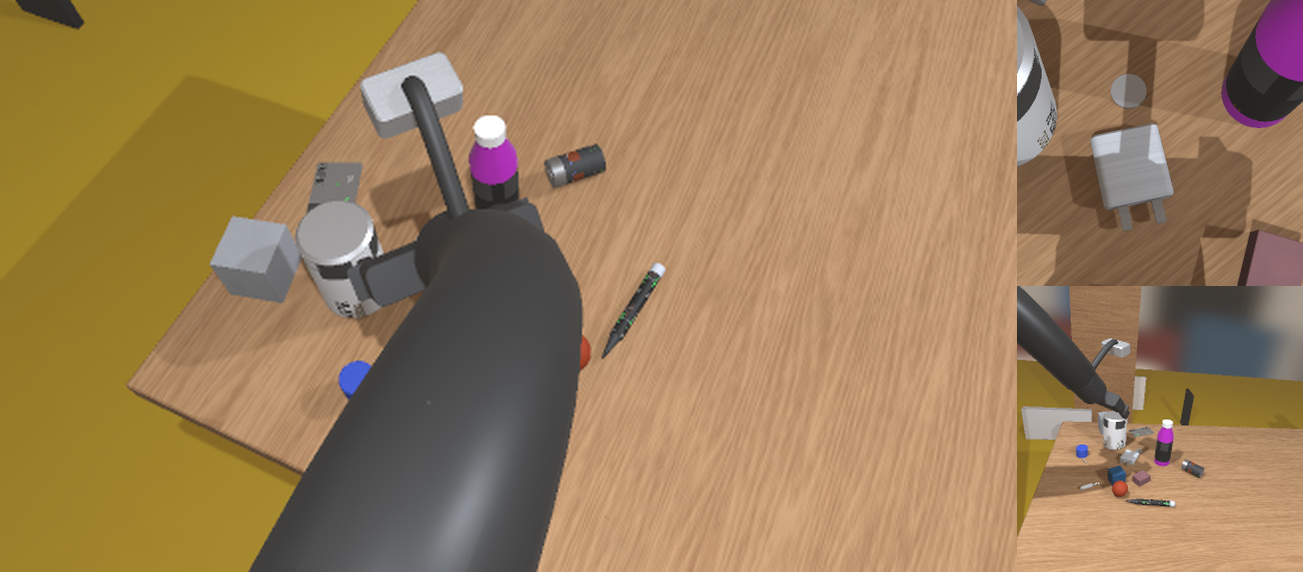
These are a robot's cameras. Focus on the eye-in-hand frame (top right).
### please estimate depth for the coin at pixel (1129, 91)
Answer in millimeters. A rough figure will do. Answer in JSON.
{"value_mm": 345}

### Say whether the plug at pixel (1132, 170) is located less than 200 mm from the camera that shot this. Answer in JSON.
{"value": false}

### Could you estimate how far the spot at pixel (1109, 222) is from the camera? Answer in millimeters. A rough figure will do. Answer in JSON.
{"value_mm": 323}

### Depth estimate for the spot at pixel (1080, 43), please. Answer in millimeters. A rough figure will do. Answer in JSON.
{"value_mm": 353}

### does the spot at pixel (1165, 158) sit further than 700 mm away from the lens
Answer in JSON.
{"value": false}

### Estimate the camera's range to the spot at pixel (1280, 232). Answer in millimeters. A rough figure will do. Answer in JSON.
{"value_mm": 332}

